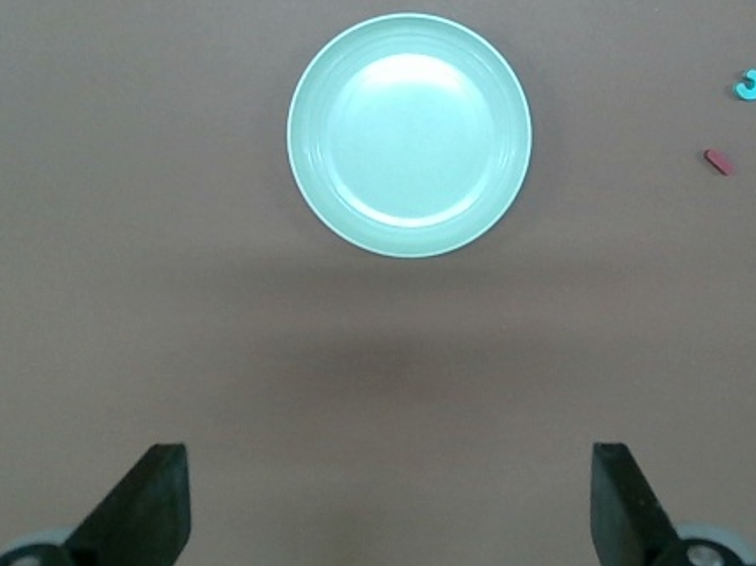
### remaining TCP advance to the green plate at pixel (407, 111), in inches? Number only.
16.4

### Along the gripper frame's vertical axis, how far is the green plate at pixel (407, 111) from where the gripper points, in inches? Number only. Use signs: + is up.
3.9

